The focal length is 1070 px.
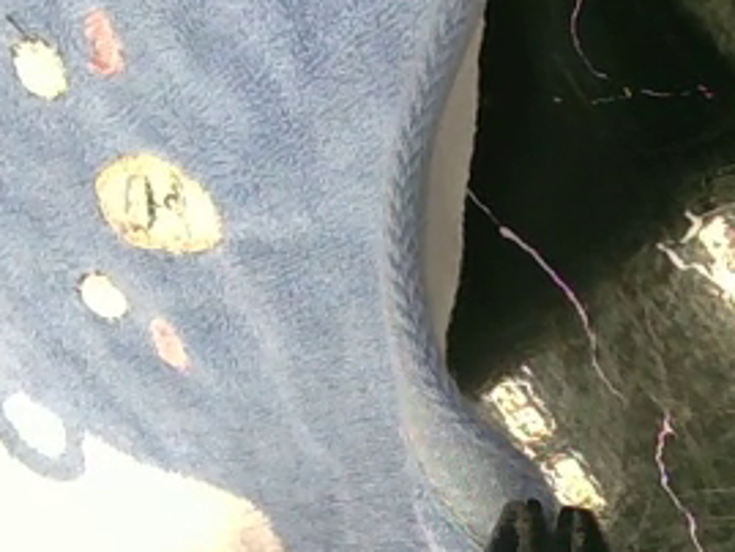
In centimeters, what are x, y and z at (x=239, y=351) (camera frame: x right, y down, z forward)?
(-2.9, 1.8, 26.0)

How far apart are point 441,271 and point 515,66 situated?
0.126 ft

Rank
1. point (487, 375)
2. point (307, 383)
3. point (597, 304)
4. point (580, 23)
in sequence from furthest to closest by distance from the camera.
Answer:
point (307, 383) > point (487, 375) > point (597, 304) > point (580, 23)

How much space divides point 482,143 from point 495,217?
0.049ft

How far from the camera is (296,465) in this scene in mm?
272

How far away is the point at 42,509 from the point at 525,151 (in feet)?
0.667

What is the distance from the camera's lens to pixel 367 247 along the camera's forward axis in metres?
0.225

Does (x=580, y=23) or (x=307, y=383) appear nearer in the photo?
(x=580, y=23)

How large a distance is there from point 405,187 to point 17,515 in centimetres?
20.6

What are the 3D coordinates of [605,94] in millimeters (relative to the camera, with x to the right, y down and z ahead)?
(41, -32, 186)

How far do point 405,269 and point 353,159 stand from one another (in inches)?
1.50

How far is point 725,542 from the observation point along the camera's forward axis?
0.220 metres

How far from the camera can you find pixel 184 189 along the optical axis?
0.241m

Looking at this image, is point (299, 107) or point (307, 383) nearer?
point (299, 107)

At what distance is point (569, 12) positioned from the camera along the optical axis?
0.182 m

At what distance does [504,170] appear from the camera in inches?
8.00

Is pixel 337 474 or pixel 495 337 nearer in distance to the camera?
pixel 495 337

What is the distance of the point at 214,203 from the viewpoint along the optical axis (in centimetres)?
24.0

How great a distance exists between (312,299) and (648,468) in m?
0.082

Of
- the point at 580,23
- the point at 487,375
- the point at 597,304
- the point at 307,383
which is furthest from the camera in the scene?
the point at 307,383

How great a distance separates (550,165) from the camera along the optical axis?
0.198 metres

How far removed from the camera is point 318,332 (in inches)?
9.64

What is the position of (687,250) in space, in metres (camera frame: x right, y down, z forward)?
(0.059, -0.005, 0.192)
